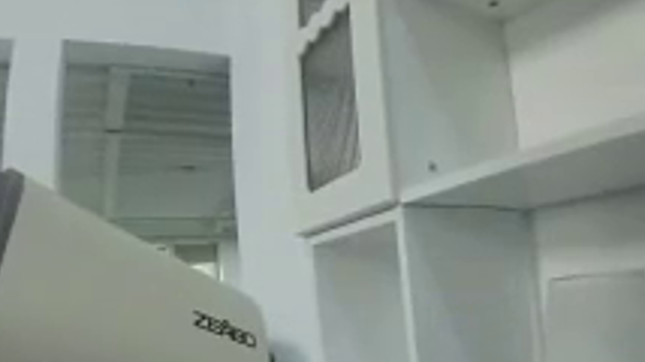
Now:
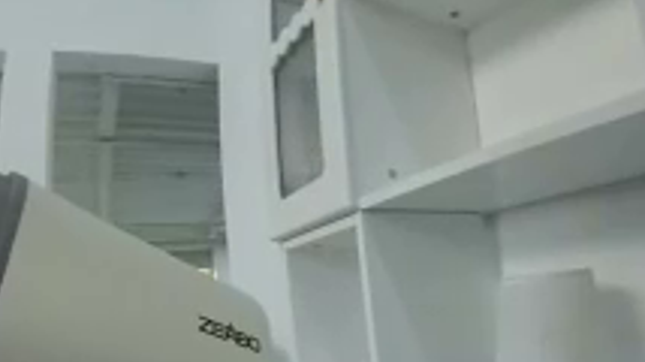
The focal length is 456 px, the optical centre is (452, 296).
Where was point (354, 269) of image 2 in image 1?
[392, 267]
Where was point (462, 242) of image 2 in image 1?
[502, 240]
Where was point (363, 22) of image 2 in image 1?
[402, 8]
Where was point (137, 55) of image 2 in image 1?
[148, 46]
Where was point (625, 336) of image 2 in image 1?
out of view
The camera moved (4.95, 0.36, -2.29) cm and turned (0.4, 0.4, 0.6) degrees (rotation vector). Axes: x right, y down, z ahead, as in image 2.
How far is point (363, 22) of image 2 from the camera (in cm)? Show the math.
In image 1: (402, 8)
Lens distortion: too large to triangulate
Depth ≈ 58.3 cm
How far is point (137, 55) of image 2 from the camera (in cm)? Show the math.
In image 1: (148, 46)
Lens distortion: too large to triangulate
Depth ≈ 174.1 cm
